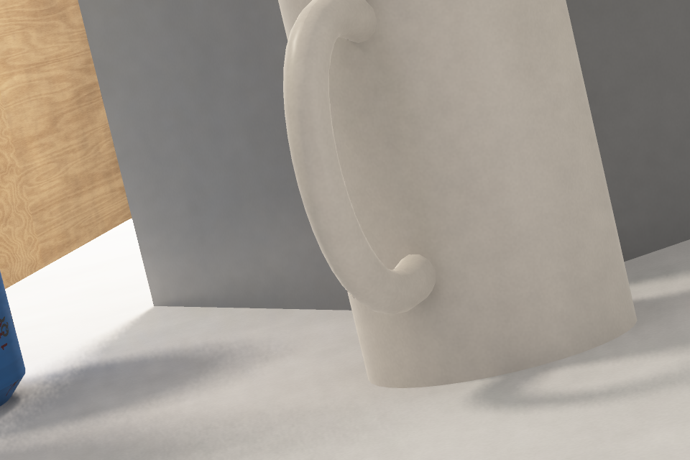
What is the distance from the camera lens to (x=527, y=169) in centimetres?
50.5

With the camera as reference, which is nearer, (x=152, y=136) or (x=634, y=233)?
(x=634, y=233)

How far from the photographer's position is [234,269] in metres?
0.714

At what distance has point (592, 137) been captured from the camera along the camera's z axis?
1.719 feet

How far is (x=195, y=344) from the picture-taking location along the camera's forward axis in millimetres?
662

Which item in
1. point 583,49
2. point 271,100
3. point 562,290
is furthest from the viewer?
point 271,100

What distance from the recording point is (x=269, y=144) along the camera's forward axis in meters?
0.673

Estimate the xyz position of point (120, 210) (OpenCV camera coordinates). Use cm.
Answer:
(-30.2, -2.7, 298.1)

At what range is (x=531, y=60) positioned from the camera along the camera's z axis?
0.506 m

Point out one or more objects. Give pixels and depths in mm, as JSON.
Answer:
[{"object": "mug", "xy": [454, 183], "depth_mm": 503}]

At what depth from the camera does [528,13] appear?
0.506m

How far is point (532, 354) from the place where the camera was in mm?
507

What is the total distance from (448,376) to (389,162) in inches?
2.02

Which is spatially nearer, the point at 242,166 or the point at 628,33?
the point at 628,33

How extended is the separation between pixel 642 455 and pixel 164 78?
34.8 cm

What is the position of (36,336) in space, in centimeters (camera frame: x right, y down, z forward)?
(-10.7, 3.7, 76.8)

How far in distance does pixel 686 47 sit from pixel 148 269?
22.1 centimetres

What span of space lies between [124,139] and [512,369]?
0.926 feet
